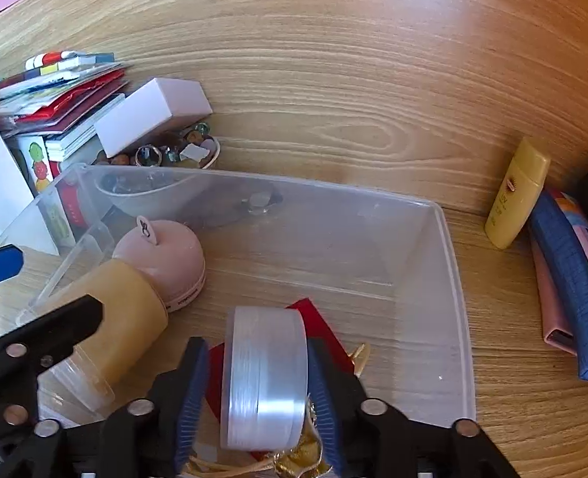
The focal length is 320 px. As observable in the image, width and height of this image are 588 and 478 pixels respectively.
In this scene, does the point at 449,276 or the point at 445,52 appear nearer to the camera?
the point at 449,276

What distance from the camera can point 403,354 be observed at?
0.18m

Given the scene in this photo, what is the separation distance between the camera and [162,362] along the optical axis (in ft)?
0.55

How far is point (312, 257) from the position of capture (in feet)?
0.72

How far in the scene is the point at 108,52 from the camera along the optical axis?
0.23 metres

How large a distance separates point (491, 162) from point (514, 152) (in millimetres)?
28

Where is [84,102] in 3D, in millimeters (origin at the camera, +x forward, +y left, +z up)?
(195, 158, 113)

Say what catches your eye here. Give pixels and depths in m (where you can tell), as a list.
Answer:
- clear round lidded container (264, 375)
- red card (311, 312): 0.180 m
- bin (450, 287): 0.129 m
- sunscreen tube (517, 194): 0.222 m
- gold pouch (302, 462): 0.113 m
- tub (114, 317): 0.130 m

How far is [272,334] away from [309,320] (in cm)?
6.6

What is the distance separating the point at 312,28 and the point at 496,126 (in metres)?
0.18

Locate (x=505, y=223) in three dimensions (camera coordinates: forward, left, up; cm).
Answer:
(24.3, -19.2, 1.9)

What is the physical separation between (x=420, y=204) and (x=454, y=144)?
0.432 ft

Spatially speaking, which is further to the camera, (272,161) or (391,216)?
(272,161)

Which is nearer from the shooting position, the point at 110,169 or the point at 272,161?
the point at 110,169

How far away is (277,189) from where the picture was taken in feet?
0.61

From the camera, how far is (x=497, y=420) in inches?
5.73

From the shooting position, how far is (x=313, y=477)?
112mm

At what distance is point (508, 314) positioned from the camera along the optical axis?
8.08 inches
